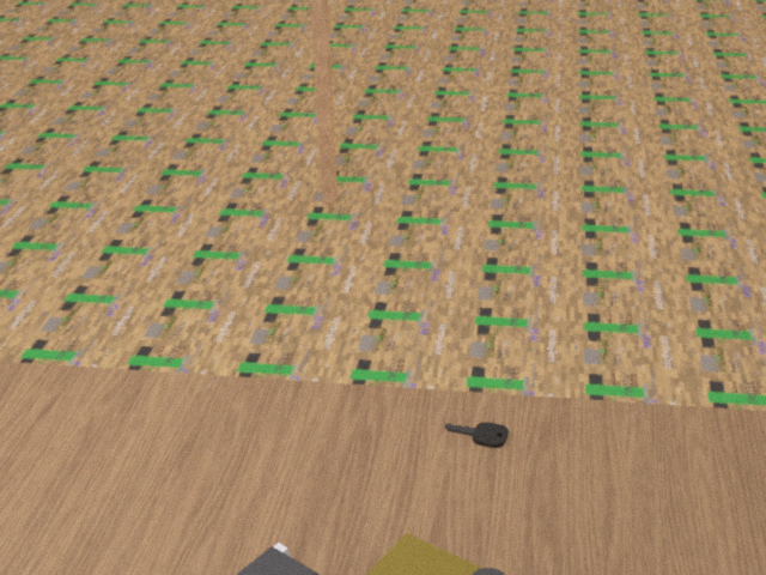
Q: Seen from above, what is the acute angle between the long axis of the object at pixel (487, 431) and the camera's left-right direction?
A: 20°.
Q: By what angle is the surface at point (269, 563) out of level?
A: 0°.
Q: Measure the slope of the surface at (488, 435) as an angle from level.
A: 0°.
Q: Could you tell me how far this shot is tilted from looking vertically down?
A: 60°.
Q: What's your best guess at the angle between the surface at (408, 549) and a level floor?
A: 0°.
